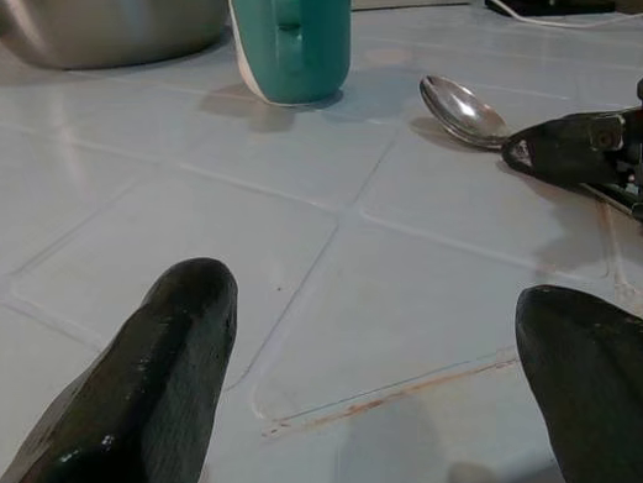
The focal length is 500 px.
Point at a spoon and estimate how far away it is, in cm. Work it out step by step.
Location: (465, 116)
Edge pixels: (447, 132), (474, 96)
Apparent span = sqrt((474 - 447)^2 + (132 - 96)^2) = 45 px
Actual span ≈ 2.8 cm
Distance = focal length * actual span / apparent span = 500 * 2.8 / 45 = 31.1 cm
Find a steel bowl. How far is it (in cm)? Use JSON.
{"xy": [62, 17], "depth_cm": 40.4}
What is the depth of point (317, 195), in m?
0.24
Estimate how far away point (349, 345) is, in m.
0.16
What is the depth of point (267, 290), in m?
0.19
